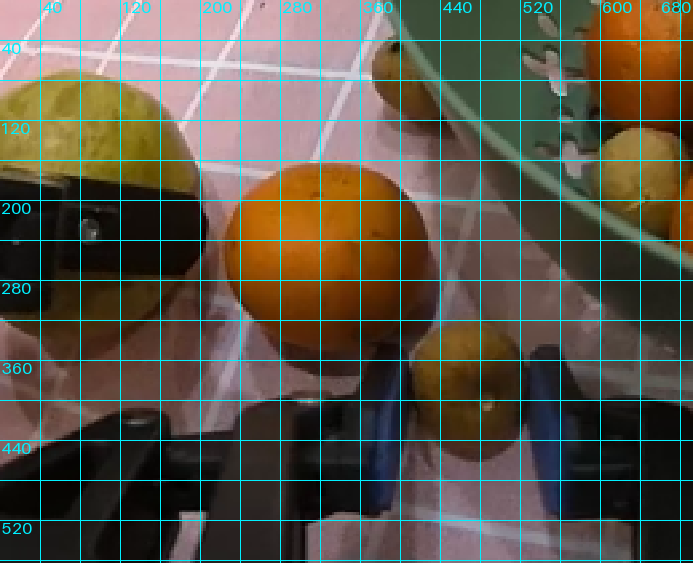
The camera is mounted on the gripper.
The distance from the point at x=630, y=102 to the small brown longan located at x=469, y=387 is 8.1cm.
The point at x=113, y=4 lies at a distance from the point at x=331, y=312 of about 18.1cm.
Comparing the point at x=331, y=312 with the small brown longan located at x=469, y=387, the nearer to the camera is the small brown longan located at x=469, y=387.
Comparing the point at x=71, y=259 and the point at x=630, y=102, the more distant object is the point at x=630, y=102.
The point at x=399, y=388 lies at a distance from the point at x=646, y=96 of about 9.2cm.
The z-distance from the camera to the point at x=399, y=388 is 12.7cm.
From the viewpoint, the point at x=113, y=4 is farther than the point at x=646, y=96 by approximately 11.0cm.
